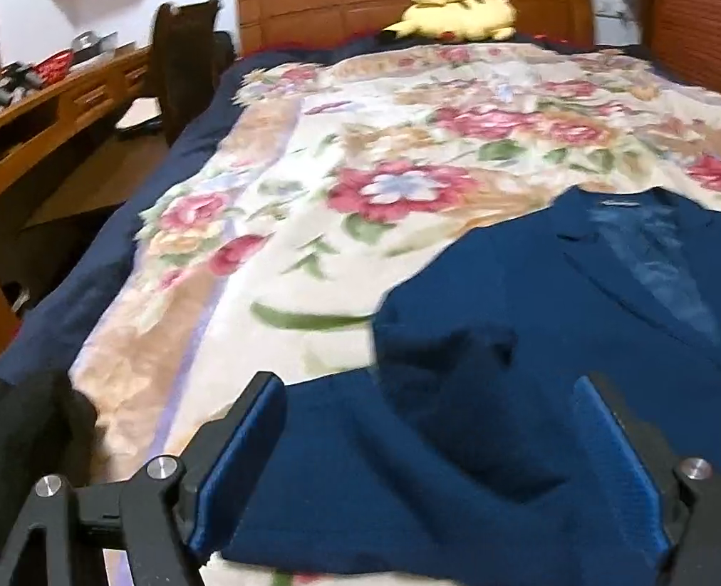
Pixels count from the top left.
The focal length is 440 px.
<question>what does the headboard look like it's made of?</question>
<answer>brown wood</answer>
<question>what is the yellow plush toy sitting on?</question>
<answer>the yellow plush toy is on the far end of the bed, by the headboard.</answer>
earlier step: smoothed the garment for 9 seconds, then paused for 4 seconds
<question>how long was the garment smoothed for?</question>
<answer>the garment was smoothed for 9 seconds.</answer>
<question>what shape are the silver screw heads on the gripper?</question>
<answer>round</answer>
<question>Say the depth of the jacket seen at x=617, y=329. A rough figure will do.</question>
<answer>28 cm</answer>
